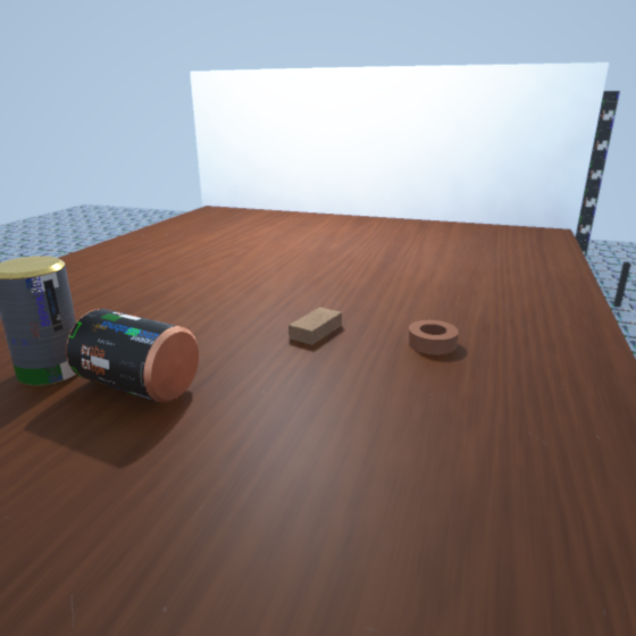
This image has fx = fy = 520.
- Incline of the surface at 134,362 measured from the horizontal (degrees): 66
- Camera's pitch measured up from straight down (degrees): 67
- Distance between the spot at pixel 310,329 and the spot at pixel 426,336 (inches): 5.3
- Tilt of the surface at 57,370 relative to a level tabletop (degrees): 90
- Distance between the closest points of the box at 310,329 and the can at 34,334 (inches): 9.1
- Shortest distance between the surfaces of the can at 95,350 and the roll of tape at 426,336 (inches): 9.6
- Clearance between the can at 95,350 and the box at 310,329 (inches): 5.3
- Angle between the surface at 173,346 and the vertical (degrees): 0
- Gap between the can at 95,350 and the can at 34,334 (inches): 0.6
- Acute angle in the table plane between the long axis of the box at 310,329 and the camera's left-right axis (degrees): 57
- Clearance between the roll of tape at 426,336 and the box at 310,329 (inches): 3.6
